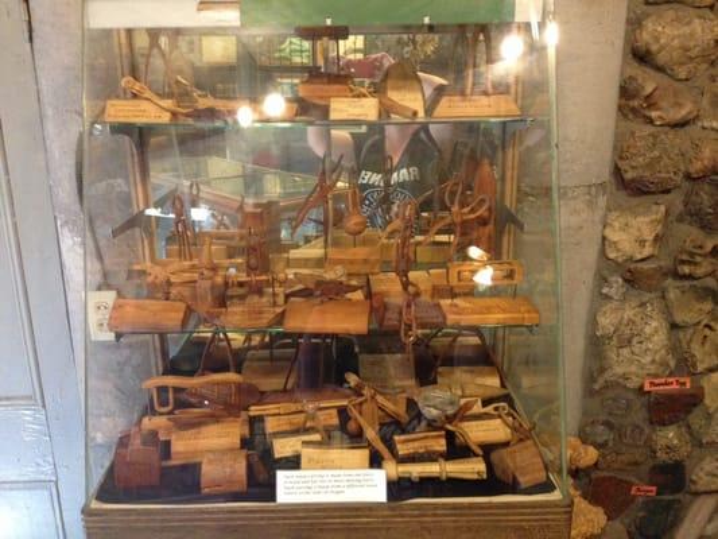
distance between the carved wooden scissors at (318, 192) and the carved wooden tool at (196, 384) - 1.6 feet
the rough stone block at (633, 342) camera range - 7.5 feet
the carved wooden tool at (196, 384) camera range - 6.6 feet
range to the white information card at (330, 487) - 6.2 feet
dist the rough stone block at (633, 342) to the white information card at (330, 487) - 2.7 feet
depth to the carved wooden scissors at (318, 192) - 7.1 feet
